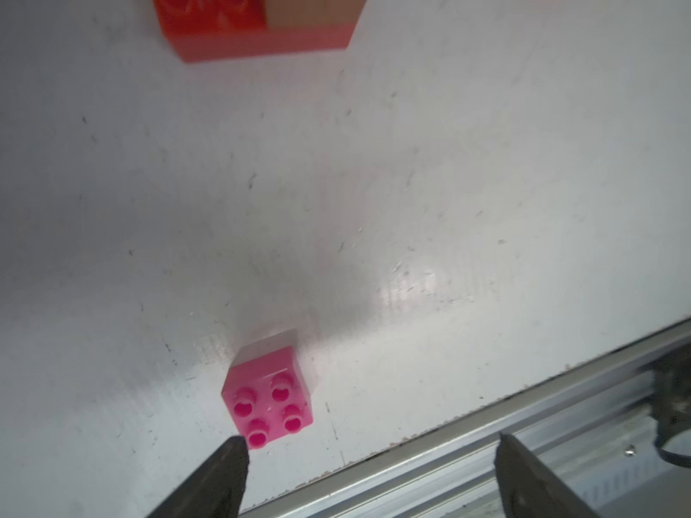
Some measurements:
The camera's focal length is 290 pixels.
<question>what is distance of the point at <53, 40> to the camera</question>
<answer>10.7 centimetres.</answer>
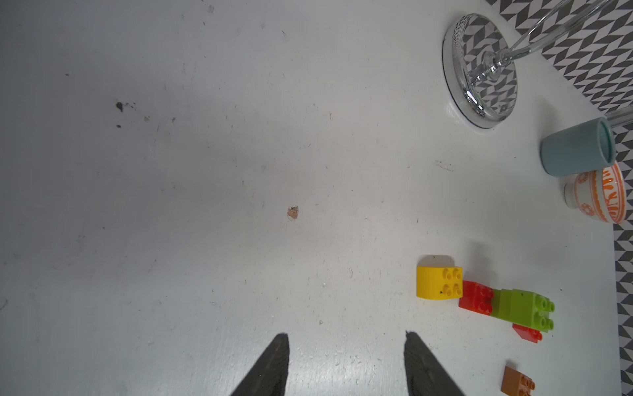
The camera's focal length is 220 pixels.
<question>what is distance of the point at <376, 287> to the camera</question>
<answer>22.7 centimetres.</answer>
